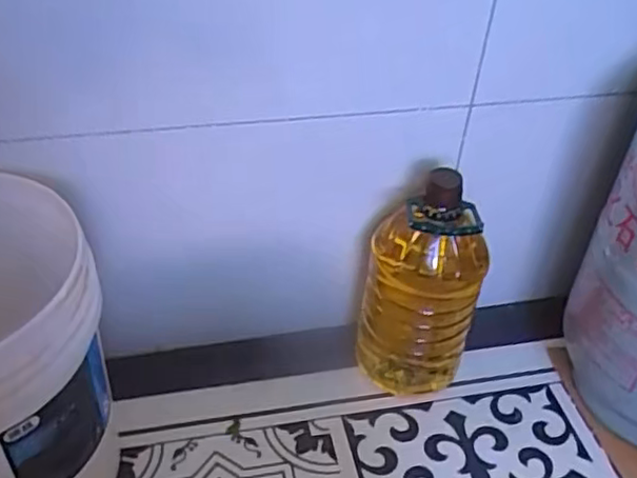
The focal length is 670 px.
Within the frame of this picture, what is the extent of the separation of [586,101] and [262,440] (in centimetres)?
61.4

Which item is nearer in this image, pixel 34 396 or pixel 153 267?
pixel 34 396

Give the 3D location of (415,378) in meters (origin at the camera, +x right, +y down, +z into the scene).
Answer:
(0.138, 0.199, 0.953)

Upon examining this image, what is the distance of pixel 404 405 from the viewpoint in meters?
0.961

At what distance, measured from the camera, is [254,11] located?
0.451 meters

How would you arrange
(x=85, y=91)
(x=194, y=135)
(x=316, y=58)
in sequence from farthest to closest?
(x=194, y=135)
(x=85, y=91)
(x=316, y=58)

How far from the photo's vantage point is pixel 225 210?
36.07 inches

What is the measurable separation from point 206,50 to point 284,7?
127 millimetres

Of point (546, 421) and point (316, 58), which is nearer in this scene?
point (316, 58)

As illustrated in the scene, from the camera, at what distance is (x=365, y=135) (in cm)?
80.8

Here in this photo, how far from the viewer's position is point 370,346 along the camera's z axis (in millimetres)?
968

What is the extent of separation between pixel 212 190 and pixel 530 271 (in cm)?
52.8

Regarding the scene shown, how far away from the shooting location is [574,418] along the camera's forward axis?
0.950 m

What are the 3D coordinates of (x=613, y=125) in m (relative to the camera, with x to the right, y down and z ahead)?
(0.381, -0.147, 0.875)

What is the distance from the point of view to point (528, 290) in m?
1.097

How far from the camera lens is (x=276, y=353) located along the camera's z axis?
99.6 cm

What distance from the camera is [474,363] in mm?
1010

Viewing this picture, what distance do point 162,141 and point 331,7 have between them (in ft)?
1.214

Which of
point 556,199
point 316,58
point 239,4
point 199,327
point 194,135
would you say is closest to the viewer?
point 239,4

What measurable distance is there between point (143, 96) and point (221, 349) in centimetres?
45.7

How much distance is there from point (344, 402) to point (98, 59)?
58.0 cm

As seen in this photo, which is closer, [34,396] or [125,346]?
[34,396]

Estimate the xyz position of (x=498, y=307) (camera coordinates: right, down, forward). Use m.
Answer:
(0.293, 0.112, 1.094)
